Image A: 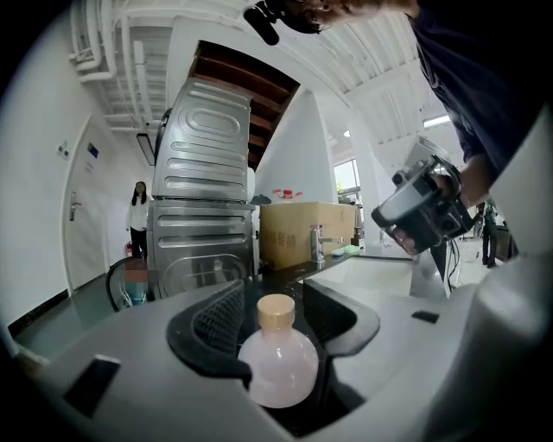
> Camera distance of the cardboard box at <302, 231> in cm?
69.2 centimeters or so.
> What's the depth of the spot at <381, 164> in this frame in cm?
Somewhere near 309.4 centimeters.
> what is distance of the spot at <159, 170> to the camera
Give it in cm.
Its depth is about 45.0 centimeters.
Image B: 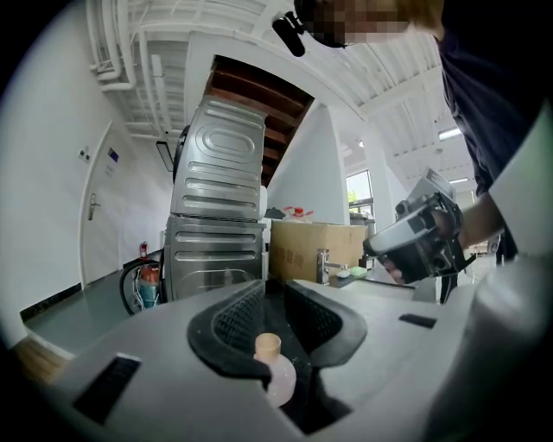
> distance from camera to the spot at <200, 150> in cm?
Maybe 60.6 centimeters.
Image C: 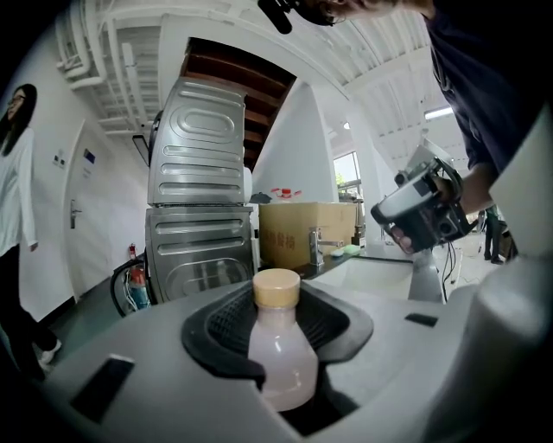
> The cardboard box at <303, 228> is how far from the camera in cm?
The cardboard box at <303, 228> sits about 67.4 centimeters away.
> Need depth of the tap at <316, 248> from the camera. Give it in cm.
Estimated at 54.9 centimeters.
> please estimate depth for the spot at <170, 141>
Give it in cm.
I'd say 47.1 centimeters.
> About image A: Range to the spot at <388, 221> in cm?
Approximately 12.1 centimeters.
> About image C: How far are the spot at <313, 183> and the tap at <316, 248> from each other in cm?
They're about 93.2 centimeters apart.
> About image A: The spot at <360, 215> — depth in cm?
The camera is 197.4 centimeters from the spot at <360, 215>.
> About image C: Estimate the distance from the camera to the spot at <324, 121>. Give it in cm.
The spot at <324, 121> sits about 116.0 centimeters away.
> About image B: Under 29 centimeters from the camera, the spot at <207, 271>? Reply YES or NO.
NO
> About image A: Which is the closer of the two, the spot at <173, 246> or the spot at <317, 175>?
The spot at <173, 246> is nearer the lens.
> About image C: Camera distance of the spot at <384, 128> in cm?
Its depth is about 213.9 centimeters.
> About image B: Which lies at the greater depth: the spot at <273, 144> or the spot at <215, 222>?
Probably the spot at <273, 144>.
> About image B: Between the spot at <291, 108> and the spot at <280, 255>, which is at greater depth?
The spot at <291, 108> is farther.
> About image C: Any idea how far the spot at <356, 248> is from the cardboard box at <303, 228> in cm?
Looks like 35.9 centimeters.
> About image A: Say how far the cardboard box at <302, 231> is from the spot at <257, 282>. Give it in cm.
It comes to 41.4 centimeters.
